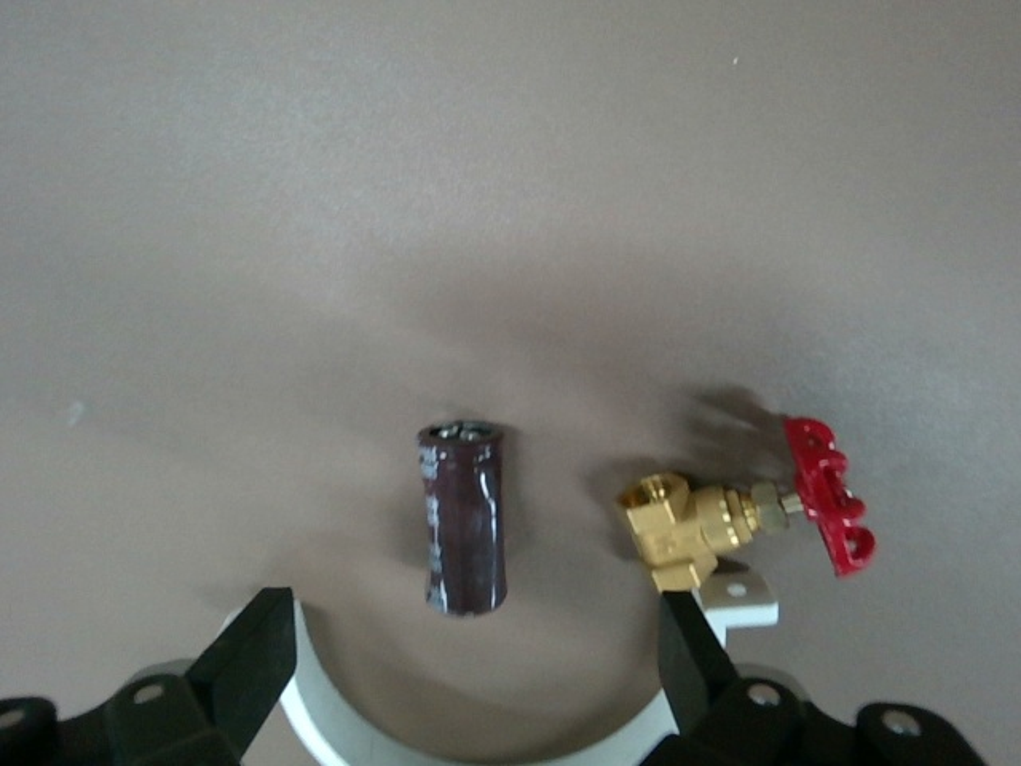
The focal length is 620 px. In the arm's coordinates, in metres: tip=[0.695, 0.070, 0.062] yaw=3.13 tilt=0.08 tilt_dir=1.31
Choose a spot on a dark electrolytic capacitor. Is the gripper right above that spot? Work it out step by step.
Dark electrolytic capacitor: at (463, 514)
Spot straight below the gripper: (487, 554)
Error right in the picture ≈ -0.008 m
Error up in the picture ≈ 0.015 m
Picture right, in the arm's axes = (cos(yaw), sin(yaw)) = (cos(3.13), sin(3.13)) = (-1.000, 0.012)
Picture up, in the arm's axes = (-sin(yaw), cos(yaw)) = (-0.012, -1.000)
Move = error right · picture right + error up · picture up = -0.008 · (-1.000, 0.012) + 0.015 · (-0.012, -1.000) = (0.008, -0.015) m
Goal = tip + move = (0.695, 0.070) + (0.008, -0.015) = (0.703, 0.055) m
Length of the move = √(0.008² + (-0.015)²) = 0.017 m
Lined up (within 0.02 m)? 0.017 < 0.02, so yes
